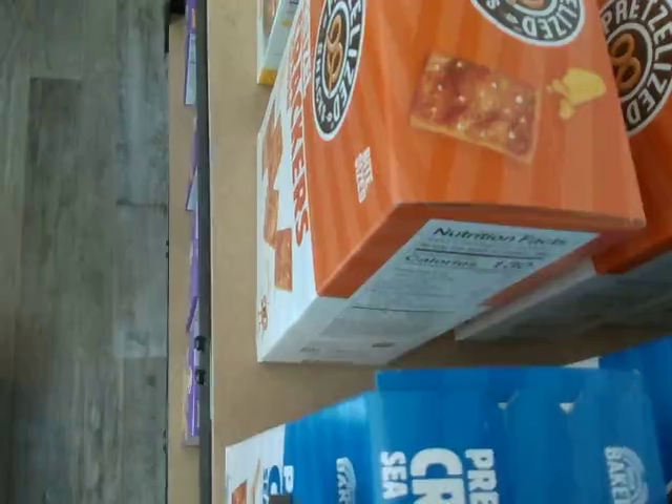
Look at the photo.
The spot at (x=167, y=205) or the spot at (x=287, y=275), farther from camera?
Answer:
The spot at (x=167, y=205)
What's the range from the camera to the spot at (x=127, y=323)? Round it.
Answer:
Roughly 102 cm
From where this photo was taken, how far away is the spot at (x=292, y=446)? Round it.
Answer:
Roughly 19 cm
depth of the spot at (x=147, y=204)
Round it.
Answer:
Roughly 110 cm
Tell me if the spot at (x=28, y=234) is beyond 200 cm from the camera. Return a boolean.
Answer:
False
